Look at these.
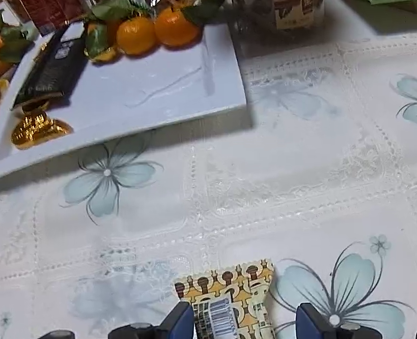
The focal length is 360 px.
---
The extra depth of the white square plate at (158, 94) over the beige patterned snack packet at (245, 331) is 14.2 cm.
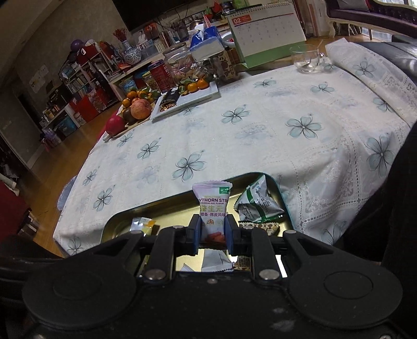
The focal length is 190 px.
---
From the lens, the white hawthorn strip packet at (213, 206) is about 15.4 cm away.
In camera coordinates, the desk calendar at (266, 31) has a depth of 53.1 cm.
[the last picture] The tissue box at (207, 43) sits 51.7 cm from the camera.
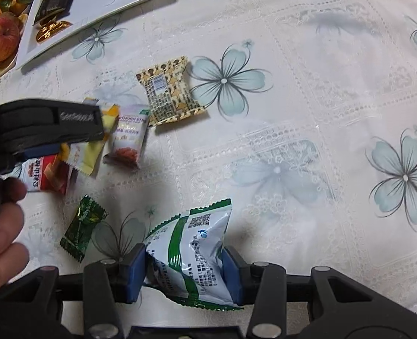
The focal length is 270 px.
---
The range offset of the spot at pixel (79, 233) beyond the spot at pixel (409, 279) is 6.0 cm.
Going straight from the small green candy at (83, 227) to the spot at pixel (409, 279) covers 29.0 cm.
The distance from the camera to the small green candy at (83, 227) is 23.2 cm.
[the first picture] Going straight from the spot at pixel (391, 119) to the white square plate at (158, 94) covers 18.5 cm.
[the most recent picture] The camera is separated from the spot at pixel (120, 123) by 25.8 cm.
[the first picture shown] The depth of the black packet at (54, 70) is 34.4 cm.
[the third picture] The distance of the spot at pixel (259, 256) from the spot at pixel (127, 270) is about 13.1 cm.
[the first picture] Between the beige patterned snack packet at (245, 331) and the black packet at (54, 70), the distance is 31.1 cm.
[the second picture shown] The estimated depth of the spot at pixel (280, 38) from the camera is 54.5 cm.
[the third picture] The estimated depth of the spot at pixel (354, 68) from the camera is 22.8 cm.
